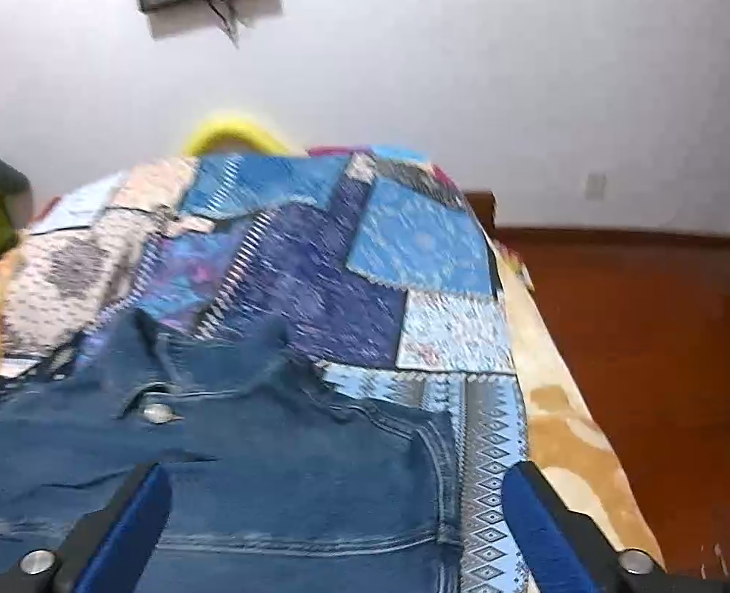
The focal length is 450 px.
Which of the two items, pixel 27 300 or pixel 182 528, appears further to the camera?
pixel 27 300

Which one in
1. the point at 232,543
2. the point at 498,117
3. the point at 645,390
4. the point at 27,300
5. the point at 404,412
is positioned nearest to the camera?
the point at 232,543

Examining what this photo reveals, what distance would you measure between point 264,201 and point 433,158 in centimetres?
96.3

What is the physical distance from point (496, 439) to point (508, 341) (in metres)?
0.18

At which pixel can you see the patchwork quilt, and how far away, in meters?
(316, 273), 0.570 meters

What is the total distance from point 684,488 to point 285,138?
152.0 cm

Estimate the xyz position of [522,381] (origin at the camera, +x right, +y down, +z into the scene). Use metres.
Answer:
(0.158, 0.081, 0.427)

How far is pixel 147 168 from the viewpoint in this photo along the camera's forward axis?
73.5 cm

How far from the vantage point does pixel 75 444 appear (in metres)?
0.32

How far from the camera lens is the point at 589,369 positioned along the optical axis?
44.65 inches

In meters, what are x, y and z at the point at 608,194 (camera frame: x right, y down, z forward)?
(0.936, -0.411, 1.538)

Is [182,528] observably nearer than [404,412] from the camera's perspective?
Yes

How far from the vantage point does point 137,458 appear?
316 millimetres

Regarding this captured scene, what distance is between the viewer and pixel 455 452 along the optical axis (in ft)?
1.15

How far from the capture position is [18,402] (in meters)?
0.36

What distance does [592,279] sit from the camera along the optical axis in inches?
56.97

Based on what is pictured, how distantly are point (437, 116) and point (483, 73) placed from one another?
213 millimetres

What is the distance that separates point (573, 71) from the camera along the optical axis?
49.55 inches
